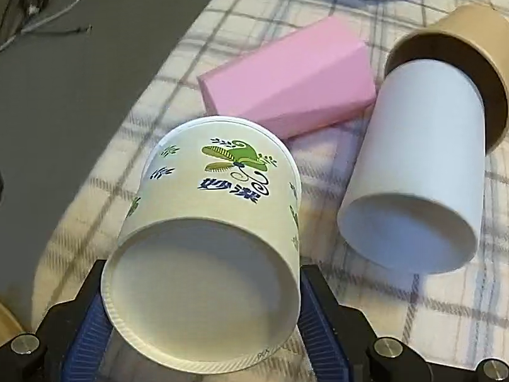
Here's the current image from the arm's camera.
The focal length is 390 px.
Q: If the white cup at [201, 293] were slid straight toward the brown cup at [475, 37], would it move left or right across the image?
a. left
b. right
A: b
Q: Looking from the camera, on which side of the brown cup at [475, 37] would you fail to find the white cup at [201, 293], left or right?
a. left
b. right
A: b
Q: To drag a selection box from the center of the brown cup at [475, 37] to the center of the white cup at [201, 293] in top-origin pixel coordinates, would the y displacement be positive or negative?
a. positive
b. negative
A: a
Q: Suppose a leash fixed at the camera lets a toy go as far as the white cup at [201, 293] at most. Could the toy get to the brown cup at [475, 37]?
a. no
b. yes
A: a
